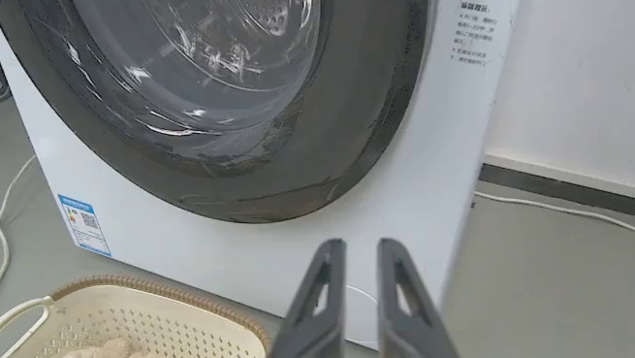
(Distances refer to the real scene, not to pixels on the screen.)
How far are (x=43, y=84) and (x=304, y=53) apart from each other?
1.047 feet

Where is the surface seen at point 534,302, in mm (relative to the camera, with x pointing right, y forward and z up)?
(363, 763, -205)

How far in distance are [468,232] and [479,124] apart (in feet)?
1.77

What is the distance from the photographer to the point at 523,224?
36.66 inches

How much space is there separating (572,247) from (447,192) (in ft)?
1.82

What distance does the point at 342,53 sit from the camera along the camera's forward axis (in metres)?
0.40

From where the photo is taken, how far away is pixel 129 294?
598mm

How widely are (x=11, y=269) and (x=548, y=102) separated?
39.79 inches

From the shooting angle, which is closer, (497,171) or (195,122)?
(195,122)

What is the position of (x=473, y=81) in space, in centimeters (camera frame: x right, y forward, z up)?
(13.0, 39.9, 8.1)

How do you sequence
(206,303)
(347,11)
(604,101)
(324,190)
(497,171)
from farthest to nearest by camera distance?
(497,171), (604,101), (206,303), (324,190), (347,11)

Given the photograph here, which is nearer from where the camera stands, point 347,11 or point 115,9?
point 347,11

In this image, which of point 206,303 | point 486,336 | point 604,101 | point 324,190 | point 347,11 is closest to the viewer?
point 347,11

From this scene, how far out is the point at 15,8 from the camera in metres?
0.54

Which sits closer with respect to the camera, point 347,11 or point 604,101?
point 347,11

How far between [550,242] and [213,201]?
0.67m

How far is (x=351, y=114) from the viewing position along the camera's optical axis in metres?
0.41

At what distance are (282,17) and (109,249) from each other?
0.50 meters

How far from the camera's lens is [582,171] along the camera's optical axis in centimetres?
94.3

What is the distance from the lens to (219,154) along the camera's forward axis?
520 mm

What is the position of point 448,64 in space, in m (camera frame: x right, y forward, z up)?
(0.109, 0.401, 0.095)

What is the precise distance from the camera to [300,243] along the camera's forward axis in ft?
1.93

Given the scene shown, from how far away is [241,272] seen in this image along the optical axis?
2.199ft
